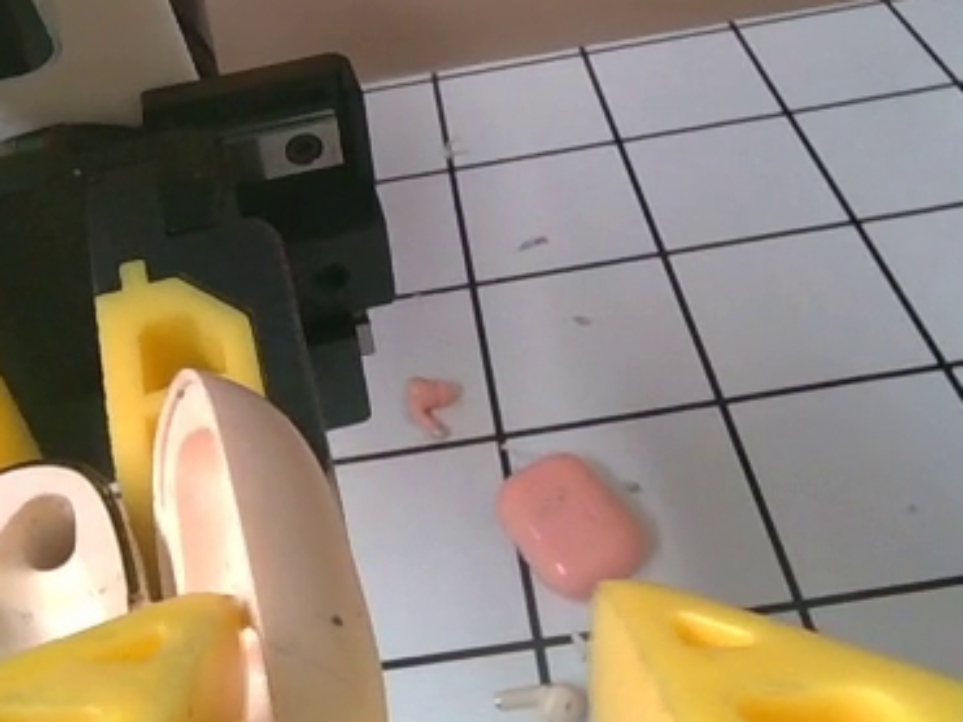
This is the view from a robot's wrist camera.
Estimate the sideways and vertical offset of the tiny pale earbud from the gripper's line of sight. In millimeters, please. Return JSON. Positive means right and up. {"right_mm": 59, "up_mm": -237}
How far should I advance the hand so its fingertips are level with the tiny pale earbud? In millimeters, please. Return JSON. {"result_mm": 193}
